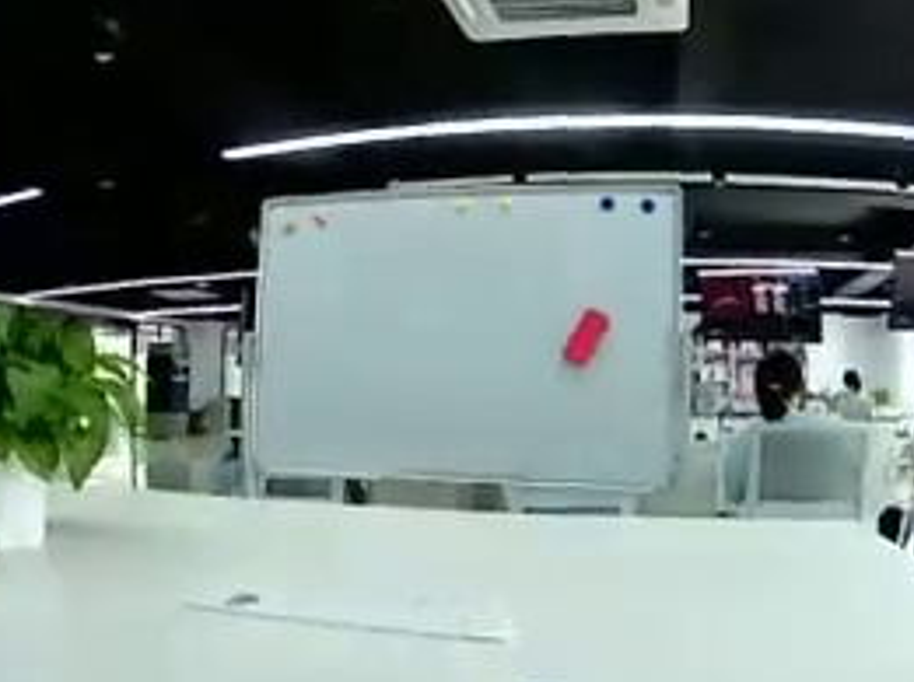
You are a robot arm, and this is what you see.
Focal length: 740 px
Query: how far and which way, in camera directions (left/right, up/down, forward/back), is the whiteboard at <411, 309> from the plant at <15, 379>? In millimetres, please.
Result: Right by 346mm, up by 163mm, forward by 793mm
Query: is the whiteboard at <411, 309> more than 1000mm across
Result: No
